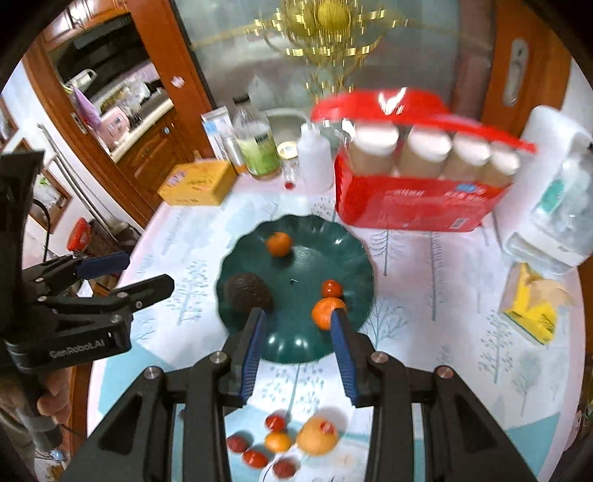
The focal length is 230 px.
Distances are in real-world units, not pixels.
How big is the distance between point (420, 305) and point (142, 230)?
1.477 m

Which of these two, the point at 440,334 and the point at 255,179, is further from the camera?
the point at 255,179

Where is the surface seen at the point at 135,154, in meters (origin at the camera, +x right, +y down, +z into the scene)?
(-0.910, -0.564, 0.939)

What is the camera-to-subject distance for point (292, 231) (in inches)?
14.87

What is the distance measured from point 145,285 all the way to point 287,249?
9.62 inches

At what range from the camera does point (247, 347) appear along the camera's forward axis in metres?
0.084

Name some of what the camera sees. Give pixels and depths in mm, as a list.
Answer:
- dark green plate [297,345]: 293 mm
- avocado [248,291]: 296 mm
- small tomato [331,287]: 307 mm

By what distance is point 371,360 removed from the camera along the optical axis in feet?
0.248

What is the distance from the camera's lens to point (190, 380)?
0.202 ft

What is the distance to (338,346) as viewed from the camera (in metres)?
0.099

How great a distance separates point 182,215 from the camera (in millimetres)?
470

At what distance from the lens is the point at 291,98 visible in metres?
0.400

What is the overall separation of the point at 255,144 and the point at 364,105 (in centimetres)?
24.5

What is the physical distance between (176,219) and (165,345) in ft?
0.926

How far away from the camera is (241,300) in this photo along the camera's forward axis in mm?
296

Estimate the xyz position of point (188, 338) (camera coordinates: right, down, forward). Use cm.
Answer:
(-18.2, 13.9, 32.8)

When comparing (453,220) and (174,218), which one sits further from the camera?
(174,218)

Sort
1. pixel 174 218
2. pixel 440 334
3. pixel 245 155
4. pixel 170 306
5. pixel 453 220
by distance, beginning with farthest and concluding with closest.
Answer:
pixel 174 218
pixel 245 155
pixel 170 306
pixel 453 220
pixel 440 334
